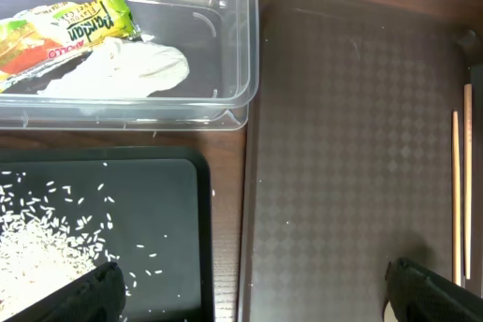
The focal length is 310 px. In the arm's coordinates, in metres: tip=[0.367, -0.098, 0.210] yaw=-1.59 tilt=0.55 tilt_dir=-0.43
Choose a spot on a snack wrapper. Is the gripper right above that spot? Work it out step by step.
Snack wrapper: pixel (24, 43)
Spot straight below the gripper: (200, 211)
Offset right in the picture ≈ -0.153 m
Offset up in the picture ≈ 0.144 m
Picture right, in the arm's axes = (cos(yaw), sin(yaw)) = (cos(-1.59), sin(-1.59)) = (-0.019, -1.000)
Picture up, in the arm's axes = (-sin(yaw), cos(yaw)) = (1.000, -0.019)
Move = offset right × picture right + offset up × picture up = -0.153 × (-0.019, -1.000) + 0.144 × (1.000, -0.019) = (0.147, 0.150) m
New position = tip + move = (0.367, -0.098) + (0.147, 0.150) = (0.514, 0.052) m
Length of the move = √(0.147² + 0.150²) = 0.210 m
Lined up (within 0.02 m)? 0.210 ≥ 0.02, so no
